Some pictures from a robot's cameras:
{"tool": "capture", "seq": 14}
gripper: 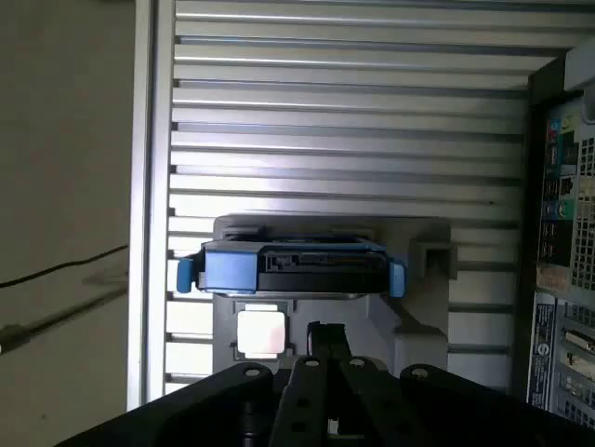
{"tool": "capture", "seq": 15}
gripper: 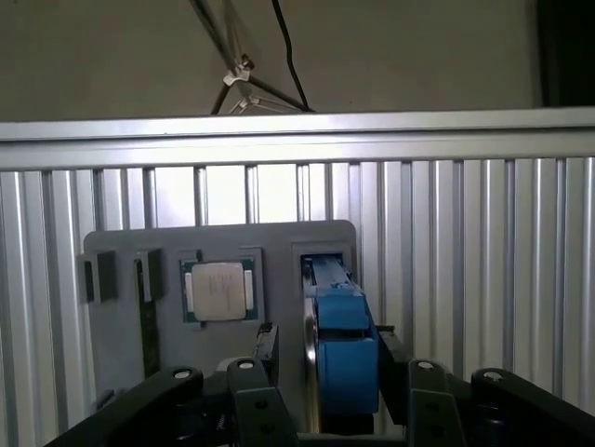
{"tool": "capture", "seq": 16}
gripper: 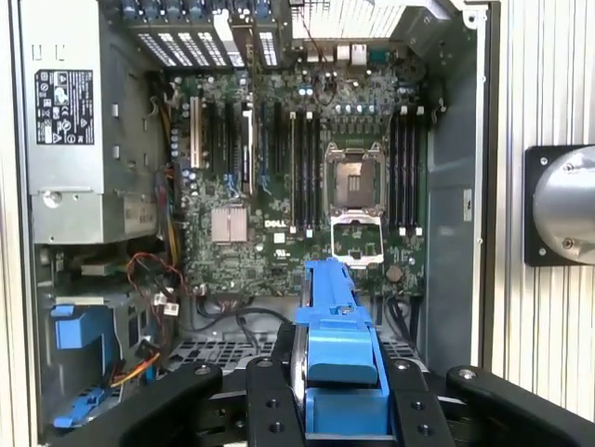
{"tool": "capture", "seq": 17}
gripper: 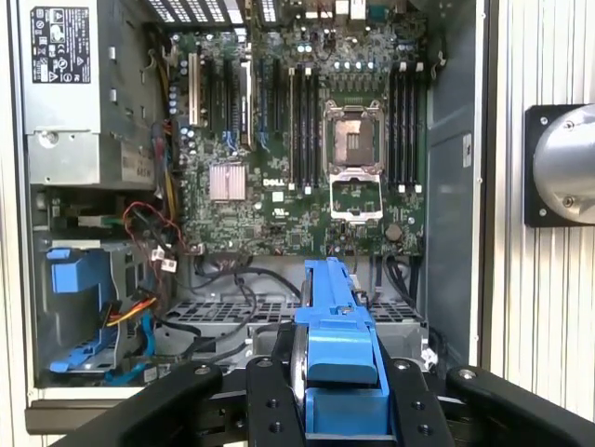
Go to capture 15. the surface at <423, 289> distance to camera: 11.2 inches.
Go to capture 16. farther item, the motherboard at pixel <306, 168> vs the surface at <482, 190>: The motherboard at pixel <306, 168>.
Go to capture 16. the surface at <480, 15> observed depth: 12.0 inches.
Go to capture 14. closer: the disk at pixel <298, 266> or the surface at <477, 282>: The disk at pixel <298, 266>.
